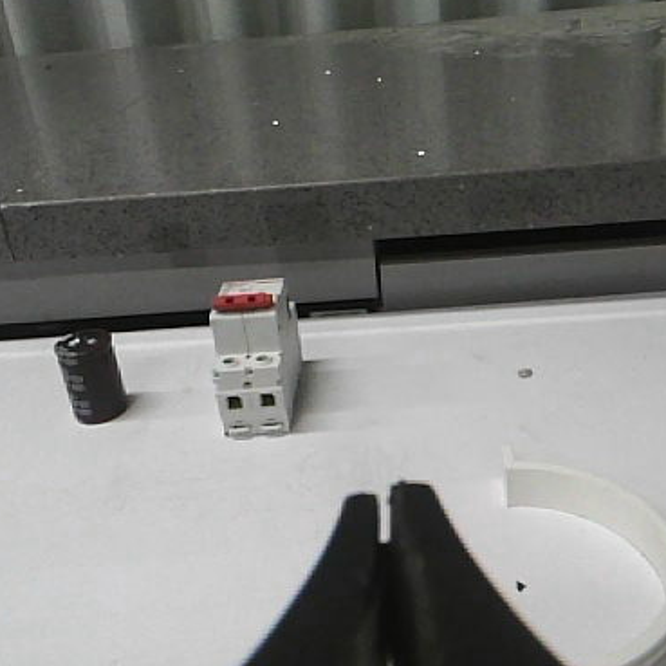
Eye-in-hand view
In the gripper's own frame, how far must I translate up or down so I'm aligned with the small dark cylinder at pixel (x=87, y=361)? It's 12.2 centimetres down.
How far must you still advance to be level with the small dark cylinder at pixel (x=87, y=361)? 34.3 centimetres.
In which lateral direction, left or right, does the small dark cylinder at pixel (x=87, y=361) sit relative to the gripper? Hmm, left.
